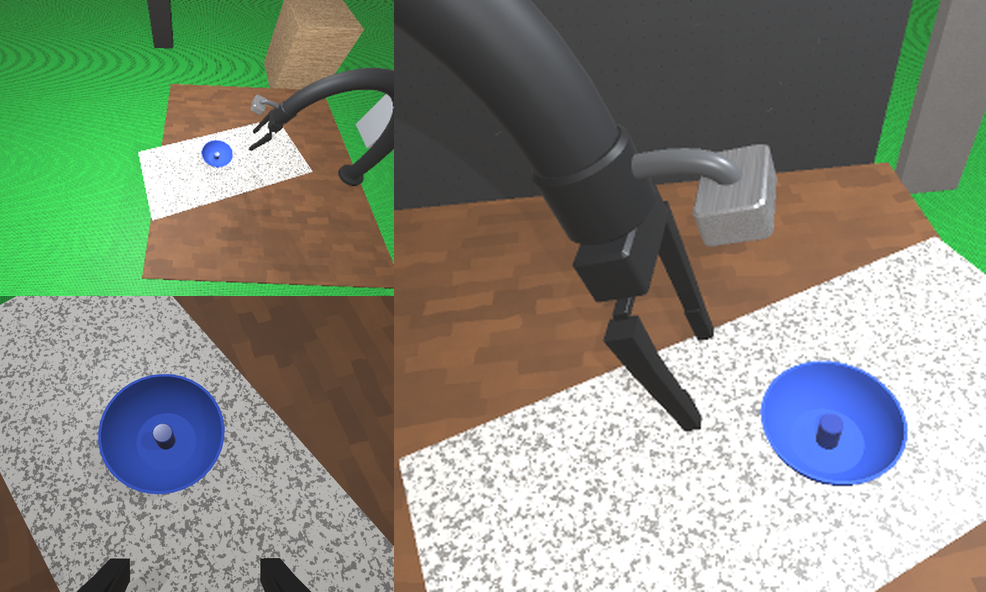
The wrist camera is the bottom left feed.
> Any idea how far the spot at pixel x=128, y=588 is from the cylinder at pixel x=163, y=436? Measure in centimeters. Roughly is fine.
16 centimeters.
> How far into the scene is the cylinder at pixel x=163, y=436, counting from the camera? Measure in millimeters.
277 millimeters.
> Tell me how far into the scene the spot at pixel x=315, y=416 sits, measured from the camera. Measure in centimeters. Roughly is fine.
31 centimeters.
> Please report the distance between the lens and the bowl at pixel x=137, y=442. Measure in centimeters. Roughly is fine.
31 centimeters.
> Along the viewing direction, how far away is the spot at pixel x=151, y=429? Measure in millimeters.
310 millimeters.
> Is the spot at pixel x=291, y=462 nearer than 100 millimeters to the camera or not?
No.
